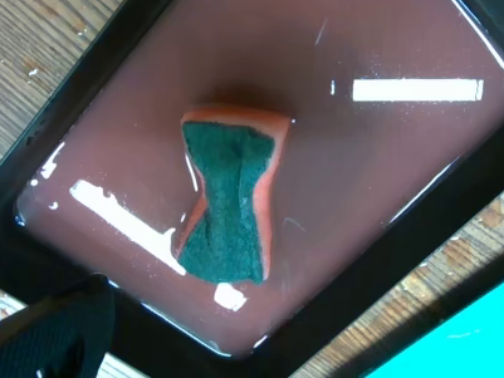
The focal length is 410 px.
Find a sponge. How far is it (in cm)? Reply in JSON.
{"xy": [233, 135], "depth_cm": 19.4}
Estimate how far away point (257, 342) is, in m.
0.270
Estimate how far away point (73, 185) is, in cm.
22.5
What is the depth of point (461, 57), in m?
0.215
